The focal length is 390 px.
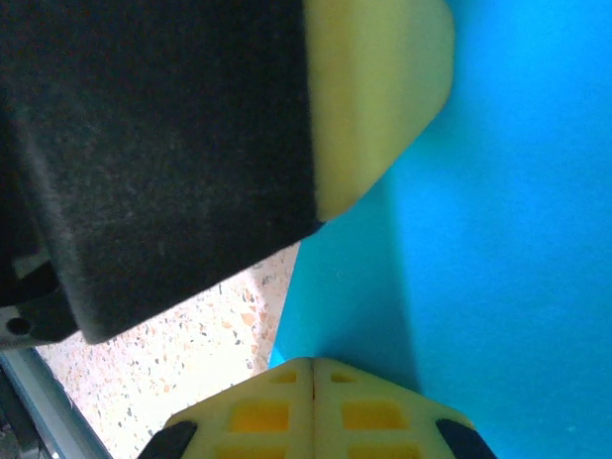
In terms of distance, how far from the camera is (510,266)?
0.066 meters

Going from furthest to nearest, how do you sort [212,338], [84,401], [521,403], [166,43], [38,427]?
1. [38,427]
2. [84,401]
3. [212,338]
4. [521,403]
5. [166,43]

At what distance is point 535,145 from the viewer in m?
0.063

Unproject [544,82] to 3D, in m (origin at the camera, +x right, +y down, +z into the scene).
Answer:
(0.038, -0.024, 0.062)

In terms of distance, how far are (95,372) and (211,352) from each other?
95 millimetres

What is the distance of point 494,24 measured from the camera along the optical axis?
6.6 centimetres

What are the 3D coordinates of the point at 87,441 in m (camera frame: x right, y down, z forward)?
(-0.116, 0.113, 0.203)

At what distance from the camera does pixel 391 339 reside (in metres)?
0.082

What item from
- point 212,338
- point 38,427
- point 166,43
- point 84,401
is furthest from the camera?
point 38,427

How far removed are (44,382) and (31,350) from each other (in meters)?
0.025

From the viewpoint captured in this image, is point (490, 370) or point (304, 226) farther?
point (490, 370)

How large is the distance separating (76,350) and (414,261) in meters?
0.187

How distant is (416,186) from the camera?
0.077 meters

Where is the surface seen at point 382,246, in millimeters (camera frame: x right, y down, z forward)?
(16, 4, 82)

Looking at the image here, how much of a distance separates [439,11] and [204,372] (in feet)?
0.381

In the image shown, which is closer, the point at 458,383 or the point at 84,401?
the point at 458,383

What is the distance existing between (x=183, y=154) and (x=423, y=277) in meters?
0.054

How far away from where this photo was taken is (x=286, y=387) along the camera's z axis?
0.249ft

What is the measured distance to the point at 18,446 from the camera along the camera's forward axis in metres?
0.252

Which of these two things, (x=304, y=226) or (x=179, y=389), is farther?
(x=179, y=389)

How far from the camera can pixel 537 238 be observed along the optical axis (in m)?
0.064

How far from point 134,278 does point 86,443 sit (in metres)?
0.215

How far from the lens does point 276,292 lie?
102 mm
